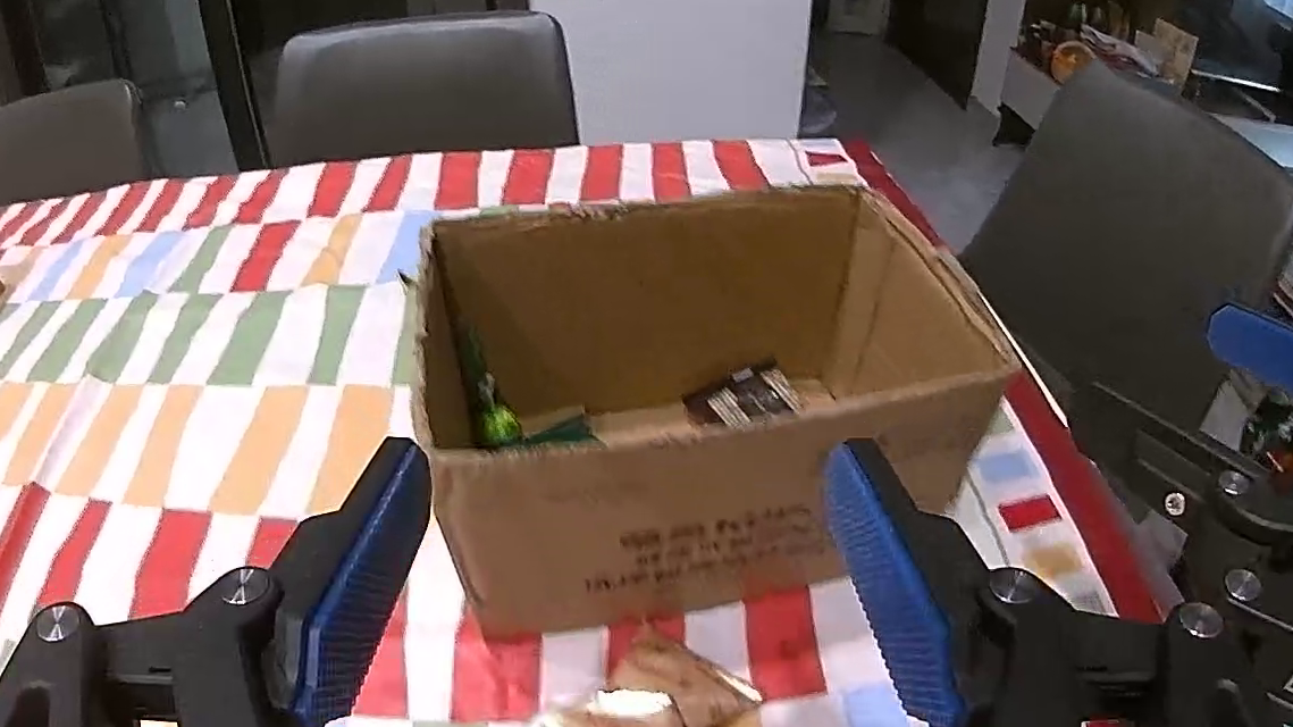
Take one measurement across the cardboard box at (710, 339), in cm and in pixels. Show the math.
True size ≈ 19.7 cm
Endpoints: (697, 199), (735, 599)
Size in the image = √((735 − 697)² + (599 − 199)²) = 402 px
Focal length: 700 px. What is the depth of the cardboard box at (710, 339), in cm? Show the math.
Distance = focal length × true size / size in the image = 700 × 19.7 / 402 = 34.3 cm
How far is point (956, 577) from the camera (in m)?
0.079
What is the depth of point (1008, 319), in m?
0.830
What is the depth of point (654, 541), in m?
0.260
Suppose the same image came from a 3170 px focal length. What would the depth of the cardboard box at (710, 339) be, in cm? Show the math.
Distance = focal length × true size / size in the image = 3170 × 19.7 / 402 = 155.3 cm
